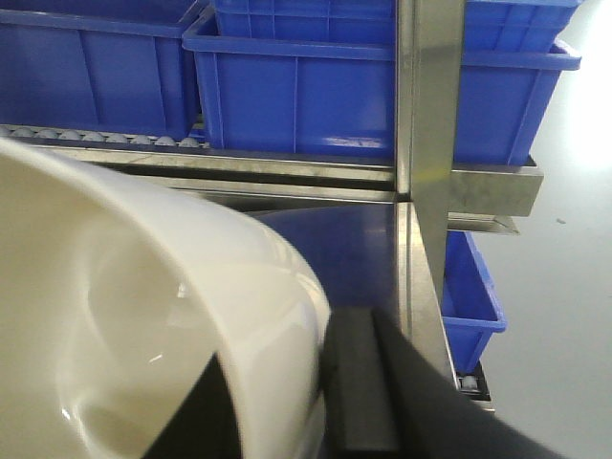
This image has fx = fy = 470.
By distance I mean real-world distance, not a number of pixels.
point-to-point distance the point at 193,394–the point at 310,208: 531mm
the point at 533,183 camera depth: 627mm
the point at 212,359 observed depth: 90mm
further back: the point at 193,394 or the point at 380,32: the point at 380,32
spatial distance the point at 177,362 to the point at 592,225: 1790mm
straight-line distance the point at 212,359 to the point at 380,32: 543mm
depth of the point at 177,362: 161mm
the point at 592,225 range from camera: 1628mm
